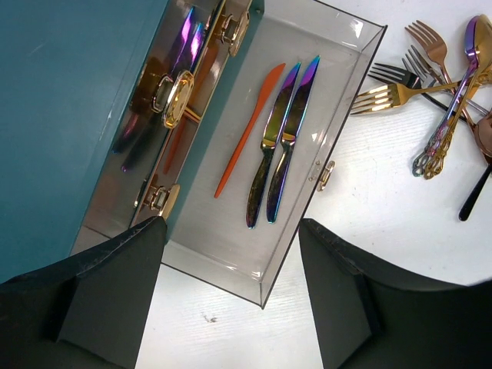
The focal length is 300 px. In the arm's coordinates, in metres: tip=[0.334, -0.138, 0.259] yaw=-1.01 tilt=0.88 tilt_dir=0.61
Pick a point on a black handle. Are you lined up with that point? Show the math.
Black handle: at (258, 184)
Where the gripper would land if lowered vertically: (249, 200)
Offset right in the picture: about 0.012 m
Offset up in the picture: about 0.021 m
Picture right, in the arm's axes = (cos(yaw), sin(yaw)) = (cos(-1.01), sin(-1.01)) = (0.532, -0.847)
Picture up, in the arm's axes = (-sin(yaw), cos(yaw)) = (0.847, 0.532)
Move = offset right * picture right + offset up * picture up = 0.012 * (0.532, -0.847) + 0.021 * (0.847, 0.532) = (0.024, 0.001) m
Goal = tip + move = (0.334, -0.138) + (0.024, 0.001) = (0.358, -0.137) m
Length of the move = sqrt(0.024^2 + 0.001^2) = 0.024 m
Lined up (within 0.02 m)? 0.024 >= 0.02, so no
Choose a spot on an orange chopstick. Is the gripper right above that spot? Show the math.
Orange chopstick: at (270, 81)
Where the gripper would land if lowered vertically: (249, 200)
Offset right in the picture: about 0.027 m
Offset up in the picture: about 0.153 m
Picture right, in the arm's axes = (cos(yaw), sin(yaw)) = (cos(-1.01), sin(-1.01)) = (0.532, -0.847)
Picture up, in the arm's axes = (-sin(yaw), cos(yaw)) = (0.847, 0.532)
Move = offset right * picture right + offset up * picture up = 0.027 * (0.532, -0.847) + 0.153 * (0.847, 0.532) = (0.144, 0.059) m
Goal = tip + move = (0.334, -0.138) + (0.144, 0.059) = (0.478, -0.079) m
Length of the move = sqrt(0.144^2 + 0.059^2) = 0.156 m
Lined up (within 0.02 m)? 0.156 >= 0.02, so no
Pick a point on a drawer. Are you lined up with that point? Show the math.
Drawer: at (212, 246)
Where the gripper would land if lowered vertically: (249, 200)
Offset right in the picture: about -0.049 m
Offset up in the picture: about -0.060 m
Picture right, in the arm's axes = (cos(yaw), sin(yaw)) = (cos(-1.01), sin(-1.01)) = (0.532, -0.847)
Picture up, in the arm's axes = (-sin(yaw), cos(yaw)) = (0.847, 0.532)
Move = offset right * picture right + offset up * picture up = -0.049 * (0.532, -0.847) + (-0.060) * (0.847, 0.532) = (-0.077, 0.010) m
Goal = tip + move = (0.334, -0.138) + (-0.077, 0.010) = (0.257, -0.128) m
Length of the move = sqrt((-0.077)^2 + 0.010^2) = 0.078 m
Lined up (within 0.02 m)? 0.078 >= 0.02, so no
